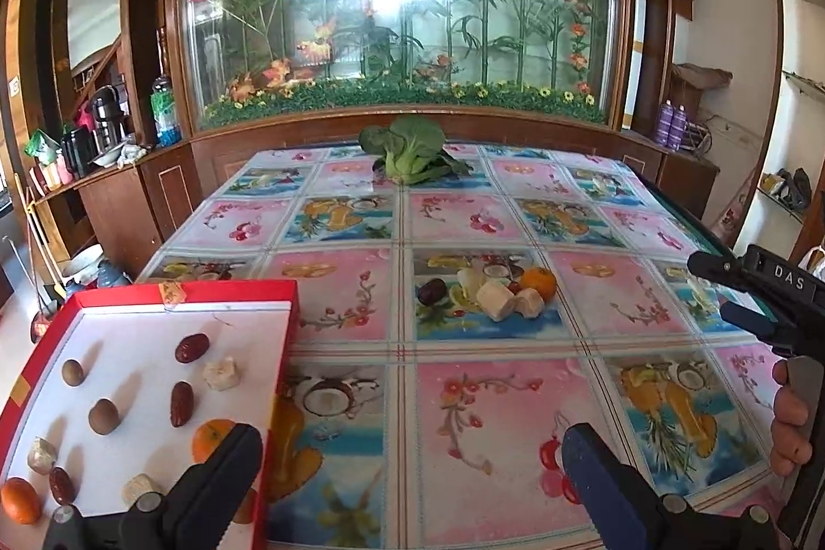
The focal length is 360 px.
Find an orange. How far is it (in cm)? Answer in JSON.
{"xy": [538, 282], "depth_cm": 27.6}
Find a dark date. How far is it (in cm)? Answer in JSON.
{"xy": [431, 292], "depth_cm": 28.2}
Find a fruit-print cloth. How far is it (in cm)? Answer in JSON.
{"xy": [490, 426], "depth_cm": 20.7}
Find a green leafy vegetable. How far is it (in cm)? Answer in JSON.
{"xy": [412, 151], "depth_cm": 44.8}
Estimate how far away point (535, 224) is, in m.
0.397
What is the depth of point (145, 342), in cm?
23.6
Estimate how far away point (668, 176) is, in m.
1.125
